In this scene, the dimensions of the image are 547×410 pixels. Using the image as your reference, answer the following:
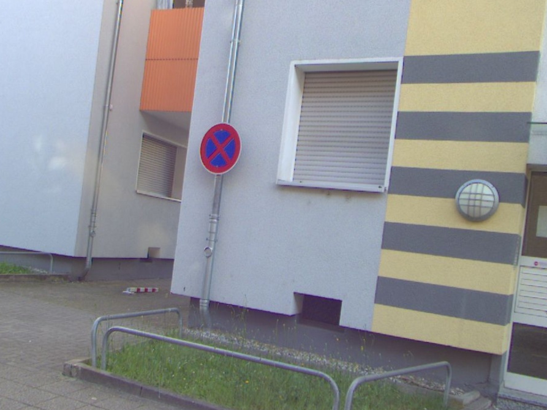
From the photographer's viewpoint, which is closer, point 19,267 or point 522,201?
point 522,201

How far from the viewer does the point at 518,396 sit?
5.92m

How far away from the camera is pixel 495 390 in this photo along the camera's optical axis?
5.94 metres

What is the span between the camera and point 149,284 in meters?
13.4

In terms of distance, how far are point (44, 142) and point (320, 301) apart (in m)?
7.60

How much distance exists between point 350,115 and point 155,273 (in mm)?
8957

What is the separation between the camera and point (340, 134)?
7040 millimetres

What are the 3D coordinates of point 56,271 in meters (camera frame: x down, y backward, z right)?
(1.30, -11.88, -4.40)

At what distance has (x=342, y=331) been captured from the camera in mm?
6770

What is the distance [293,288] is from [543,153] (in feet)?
9.20

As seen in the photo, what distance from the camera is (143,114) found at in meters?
13.4

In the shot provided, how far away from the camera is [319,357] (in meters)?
6.65

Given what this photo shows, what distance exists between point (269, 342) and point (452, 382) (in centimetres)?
218

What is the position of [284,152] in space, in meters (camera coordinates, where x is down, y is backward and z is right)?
(-0.58, -7.01, 0.12)

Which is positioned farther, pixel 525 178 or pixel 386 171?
pixel 386 171

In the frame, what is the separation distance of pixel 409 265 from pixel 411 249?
0.17 m

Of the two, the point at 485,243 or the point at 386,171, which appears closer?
the point at 485,243

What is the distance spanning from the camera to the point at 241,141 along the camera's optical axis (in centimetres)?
704

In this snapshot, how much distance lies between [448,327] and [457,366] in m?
0.41

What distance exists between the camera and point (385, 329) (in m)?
6.30

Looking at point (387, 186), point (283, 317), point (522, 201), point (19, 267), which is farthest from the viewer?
point (19, 267)

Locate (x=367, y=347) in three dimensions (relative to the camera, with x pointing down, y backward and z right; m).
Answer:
(1.45, -6.40, 0.98)

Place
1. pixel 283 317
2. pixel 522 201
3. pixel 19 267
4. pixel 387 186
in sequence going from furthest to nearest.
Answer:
1. pixel 19 267
2. pixel 283 317
3. pixel 387 186
4. pixel 522 201
